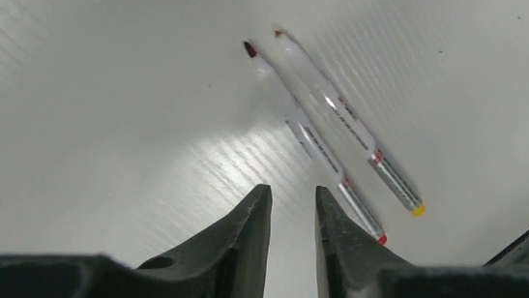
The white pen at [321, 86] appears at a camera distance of 7 inches.
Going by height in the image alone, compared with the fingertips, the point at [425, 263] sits lower.
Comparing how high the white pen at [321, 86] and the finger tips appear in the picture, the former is higher.
